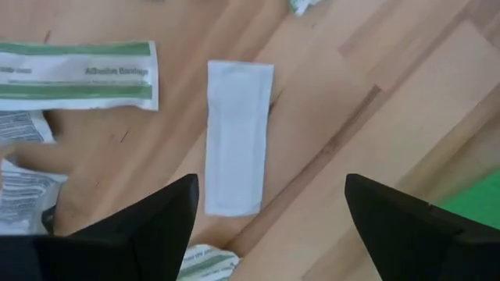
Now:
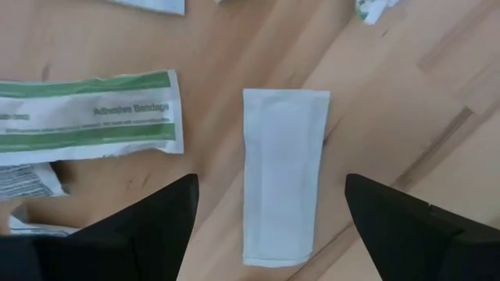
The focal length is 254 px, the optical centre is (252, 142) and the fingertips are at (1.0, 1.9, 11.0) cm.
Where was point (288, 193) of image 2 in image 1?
[243, 150]
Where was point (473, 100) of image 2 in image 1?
[380, 80]
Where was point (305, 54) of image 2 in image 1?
[255, 36]
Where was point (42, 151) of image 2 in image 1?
[38, 100]
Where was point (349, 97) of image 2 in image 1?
[289, 72]
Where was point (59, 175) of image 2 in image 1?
[50, 123]
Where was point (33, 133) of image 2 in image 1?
[32, 85]
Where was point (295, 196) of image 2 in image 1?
[248, 152]
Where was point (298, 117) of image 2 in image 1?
[250, 85]
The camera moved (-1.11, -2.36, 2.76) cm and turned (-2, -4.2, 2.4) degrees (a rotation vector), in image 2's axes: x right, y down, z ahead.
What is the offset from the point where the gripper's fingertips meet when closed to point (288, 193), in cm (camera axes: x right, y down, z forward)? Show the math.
Match in image 1: (243, 150)
Lens distortion: small
With the camera's turn undone = (243, 150) rotated by (2, 4.2, -2.4) degrees = (262, 141)
Disparity in y = 141 - 193 = -52 px
Pixels from centre = 141 - 142 = -1 px
Depth = (focal length * move down - pixels from centre * move ahead) / disparity = (254 * (-2.36) - (-1) * 2.76) / (-52) = (-599.44 - (-2.76)) / (-52) = -596.68 / (-52) = 11.5 cm
Right of the camera = (x - centre x) * depth / focal length = (288 - 252) * 11.5 / 254 = 1.6 cm
Down from the camera = (y - centre y) * depth / focal length = (193 - 142) * 11.5 / 254 = 2.3 cm
Offset = (right, down, depth) - fingertips = (1.6, 2.3, 11.5) - (1.0, 1.9, 11.0) = (0.6, 0.4, 0.5) cm
Between the fingers? yes
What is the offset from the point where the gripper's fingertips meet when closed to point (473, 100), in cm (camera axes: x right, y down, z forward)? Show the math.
Match in image 1: (380, 80)
Lens distortion: small
With the camera's turn undone = (380, 80) rotated by (2, 4.2, -2.4) degrees = (403, 62)
Disparity in x = 403 - 473 = -70 px
Pixels from centre = 403 - 252 = 151 px
Depth = (focal length * move right - pixels from centre * move ahead) / disparity = (254 * (-1.11) - 151 * 2.76) / (-70) = (-281.94 - 416.76) / (-70) = -698.7 / (-70) = 10.0 cm
Right of the camera ~ 8.9 cm
Down from the camera ~ -1.7 cm
Offset = (right, down, depth) - fingertips = (8.9, -1.7, 10.0) - (1.0, 1.9, 11.0) = (7.9, -3.6, -1.0) cm
Between the fingers? no
